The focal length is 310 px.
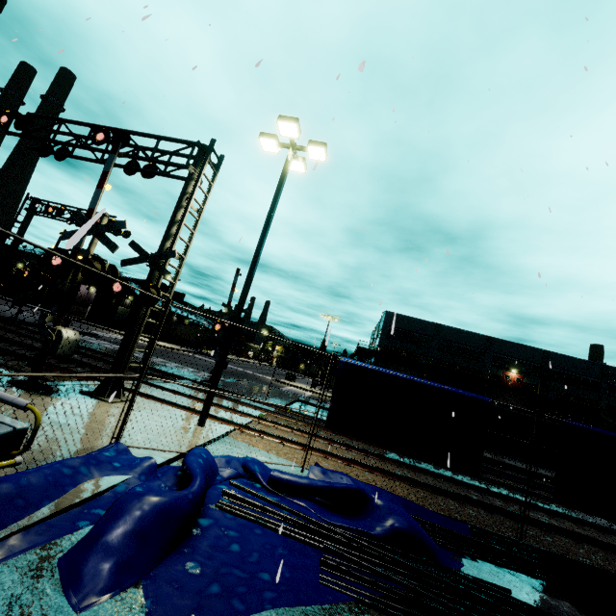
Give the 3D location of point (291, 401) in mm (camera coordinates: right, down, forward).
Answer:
(-1154, 6432, 21109)

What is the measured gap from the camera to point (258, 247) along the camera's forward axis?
1014cm

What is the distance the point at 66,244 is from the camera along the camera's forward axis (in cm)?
124

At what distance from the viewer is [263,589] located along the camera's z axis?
3.59m

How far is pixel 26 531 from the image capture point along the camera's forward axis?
342 cm

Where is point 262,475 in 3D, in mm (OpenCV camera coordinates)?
(-957, 3517, 6449)

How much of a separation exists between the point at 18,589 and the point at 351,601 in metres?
3.59

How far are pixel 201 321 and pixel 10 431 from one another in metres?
67.1

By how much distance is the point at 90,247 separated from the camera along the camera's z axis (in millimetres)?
8867

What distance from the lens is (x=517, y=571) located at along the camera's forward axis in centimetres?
567

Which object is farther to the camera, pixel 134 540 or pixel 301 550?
pixel 301 550

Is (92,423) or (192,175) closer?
(92,423)

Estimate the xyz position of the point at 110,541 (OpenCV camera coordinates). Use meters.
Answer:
(-2.15, 2.54, 3.35)

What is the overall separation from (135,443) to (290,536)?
390 cm

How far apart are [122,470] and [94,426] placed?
2.23 metres

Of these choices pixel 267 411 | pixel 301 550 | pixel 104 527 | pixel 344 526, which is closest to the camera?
pixel 104 527

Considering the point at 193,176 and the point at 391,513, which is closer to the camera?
the point at 391,513

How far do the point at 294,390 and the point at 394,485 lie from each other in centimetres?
2613

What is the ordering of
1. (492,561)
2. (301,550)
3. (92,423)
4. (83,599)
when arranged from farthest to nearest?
(92,423) > (492,561) > (301,550) > (83,599)

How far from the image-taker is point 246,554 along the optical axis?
4.12 m

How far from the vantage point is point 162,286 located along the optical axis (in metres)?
59.3

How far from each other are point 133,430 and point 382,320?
166 feet

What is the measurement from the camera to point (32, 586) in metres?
2.90
